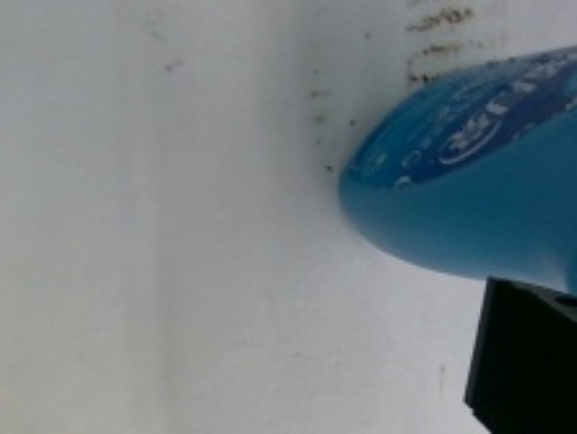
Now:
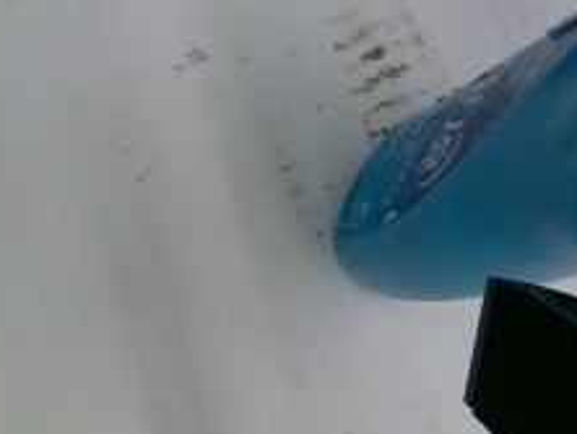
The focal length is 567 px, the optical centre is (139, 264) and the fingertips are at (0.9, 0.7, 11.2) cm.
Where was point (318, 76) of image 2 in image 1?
[378, 2]
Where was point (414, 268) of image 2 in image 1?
[408, 236]
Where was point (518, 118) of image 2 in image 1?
[562, 131]
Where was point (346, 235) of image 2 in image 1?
[355, 179]
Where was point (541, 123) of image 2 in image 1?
out of view
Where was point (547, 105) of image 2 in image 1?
out of view
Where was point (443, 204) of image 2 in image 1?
[459, 191]
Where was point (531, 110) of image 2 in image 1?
out of view
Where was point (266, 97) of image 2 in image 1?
[318, 12]
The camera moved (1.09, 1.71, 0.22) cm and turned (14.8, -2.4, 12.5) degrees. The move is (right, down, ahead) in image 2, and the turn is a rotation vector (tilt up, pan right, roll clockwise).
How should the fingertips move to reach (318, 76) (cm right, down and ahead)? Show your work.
Same point in image 1: (378, 2)
Lens distortion: small
With the camera's turn undone = (378, 2) rotated by (-14.8, 2.4, -12.5) degrees = (341, 117)
Shift in y = 117 - 76 = 41 px
Pixels from centre = 117 - 264 = -147 px
Depth = (focal length × move down - pixels from centre × move ahead) / shift = (567 × 1.71 - (-147) × 0.22) / 41 = (969.57 - (-32.34)) / 41 = 1001.91 / 41 = 24.4 cm
Right of the camera = (x - centre x) × depth / focal length = (318 - 139) × 24.4 / 567 = 7.7 cm
Down from the camera = (y - centre y) × depth / focal length = (76 - 264) × 24.4 / 567 = -8.1 cm
From the fingertips = (right, down, depth) - fingertips = (7.7, -8.1, 24.4) - (0.9, 0.7, 11.2) = (6.8, -8.8, 13.2) cm
Would closing now pinch that exact spot? no
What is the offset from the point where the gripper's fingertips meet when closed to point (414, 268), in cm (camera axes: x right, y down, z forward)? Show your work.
Same point in image 1: (408, 236)
Lens distortion: small
With the camera's turn undone = (408, 236) rotated by (-14.8, 2.4, -12.5) degrees = (443, 321)
Shift in y = 321 - 268 = 53 px
Pixels from centre = 321 - 264 = 57 px
Depth = (focal length × move down - pixels from centre × move ahead) / shift = (567 × 1.71 - 57 × 0.22) / 53 = (969.57 - 12.54) / 53 = 957.03 / 53 = 18.1 cm
Right of the camera = (x - centre x) × depth / focal length = (414 - 139) × 18.1 / 567 = 8.8 cm
Down from the camera = (y - centre y) × depth / focal length = (268 - 264) × 18.1 / 567 = 0.1 cm
From the fingertips = (right, down, depth) - fingertips = (8.8, 0.1, 18.1) - (0.9, 0.7, 11.2) = (7.9, -0.6, 6.9) cm
Would closing now pinch that exact spot? no
